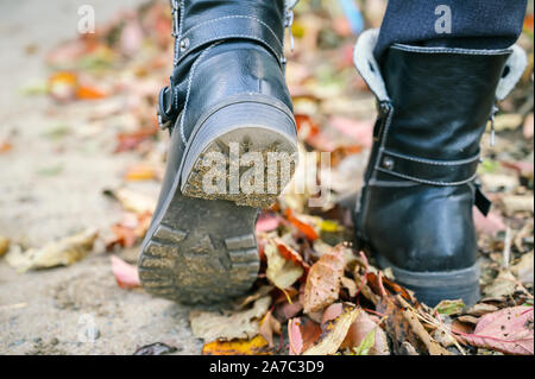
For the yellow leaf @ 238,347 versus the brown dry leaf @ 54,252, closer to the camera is the yellow leaf.
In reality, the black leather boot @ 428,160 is 8.8 centimetres wide.
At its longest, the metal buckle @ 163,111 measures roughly 3.2 centimetres.
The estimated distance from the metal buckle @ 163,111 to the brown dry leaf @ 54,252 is 22.3 centimetres.
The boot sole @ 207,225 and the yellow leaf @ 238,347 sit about 10.5 centimetres from each other.
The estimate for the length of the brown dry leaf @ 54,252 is 8.5 centimetres.
